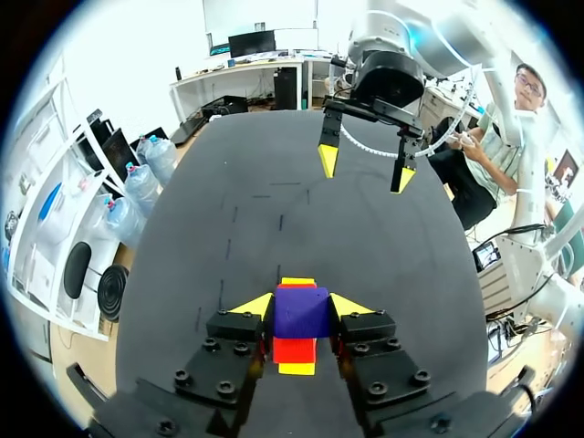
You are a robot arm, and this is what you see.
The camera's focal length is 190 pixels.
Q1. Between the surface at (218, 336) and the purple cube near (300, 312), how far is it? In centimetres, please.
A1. 4.8cm

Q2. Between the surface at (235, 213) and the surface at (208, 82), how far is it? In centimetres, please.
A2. 309.8cm

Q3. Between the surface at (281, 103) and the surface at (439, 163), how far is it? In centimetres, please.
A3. 196.9cm

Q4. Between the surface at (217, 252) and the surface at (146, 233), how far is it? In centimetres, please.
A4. 18.9cm

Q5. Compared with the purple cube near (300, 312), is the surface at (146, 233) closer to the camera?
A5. no

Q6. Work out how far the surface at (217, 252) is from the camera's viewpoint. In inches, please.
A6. 11.3in

